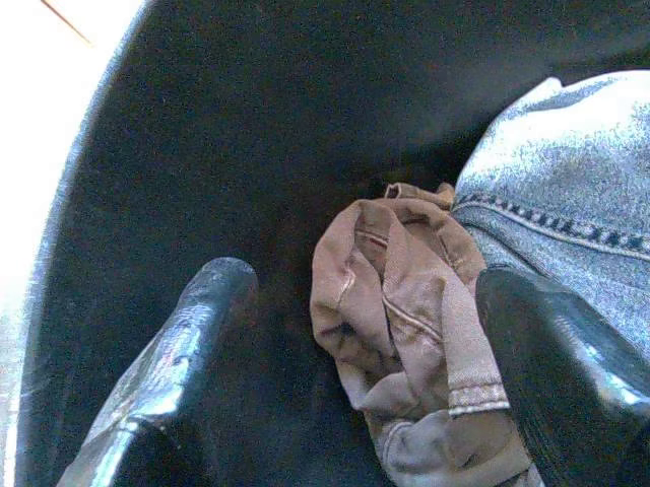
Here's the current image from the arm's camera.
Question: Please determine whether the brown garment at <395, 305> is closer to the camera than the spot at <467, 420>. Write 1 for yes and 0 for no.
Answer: 0

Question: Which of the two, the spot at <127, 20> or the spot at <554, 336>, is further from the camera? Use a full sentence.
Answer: Of the pair the spot at <127, 20> and the spot at <554, 336>, the one farther out is the spot at <127, 20>.

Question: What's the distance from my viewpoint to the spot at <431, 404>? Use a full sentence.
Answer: From the lens, the spot at <431, 404> is about 15.0 cm away.

